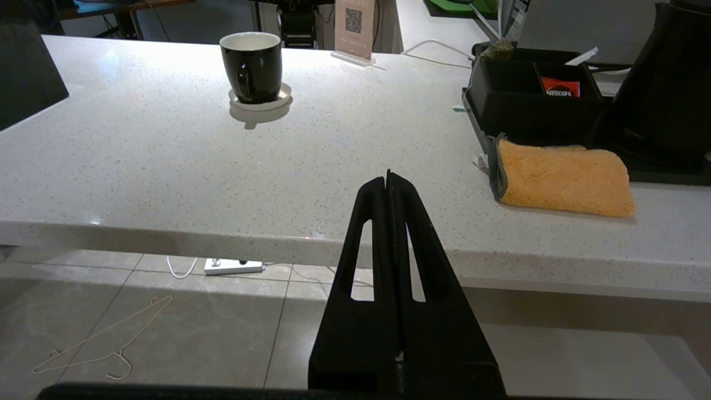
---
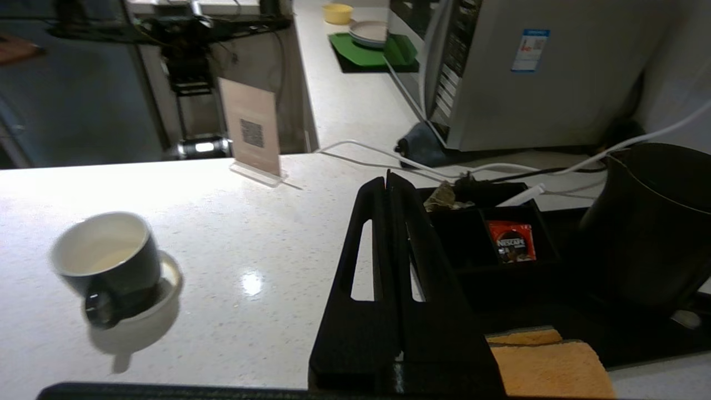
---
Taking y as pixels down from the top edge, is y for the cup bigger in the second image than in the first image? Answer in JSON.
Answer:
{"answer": "yes"}
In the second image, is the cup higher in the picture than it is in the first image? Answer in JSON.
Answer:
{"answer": "no"}
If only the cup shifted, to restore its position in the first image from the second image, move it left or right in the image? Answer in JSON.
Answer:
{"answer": "right"}
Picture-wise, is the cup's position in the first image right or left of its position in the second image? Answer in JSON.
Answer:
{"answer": "right"}
